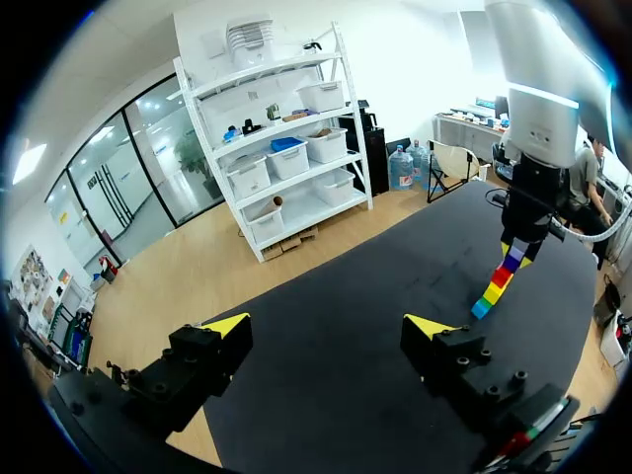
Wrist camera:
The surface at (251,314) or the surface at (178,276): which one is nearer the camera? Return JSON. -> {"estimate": "surface at (251,314)"}
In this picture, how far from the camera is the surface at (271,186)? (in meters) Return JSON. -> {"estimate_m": 1.41}
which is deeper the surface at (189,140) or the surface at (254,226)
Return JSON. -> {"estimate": "surface at (189,140)"}
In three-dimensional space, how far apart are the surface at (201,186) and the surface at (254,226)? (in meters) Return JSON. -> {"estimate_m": 1.65}
